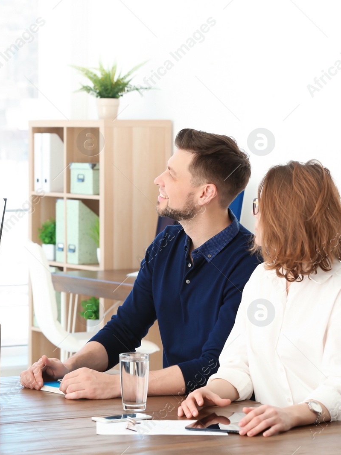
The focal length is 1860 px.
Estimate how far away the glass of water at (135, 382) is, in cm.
480.1
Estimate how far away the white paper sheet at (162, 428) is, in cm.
463.2
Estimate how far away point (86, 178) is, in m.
8.676
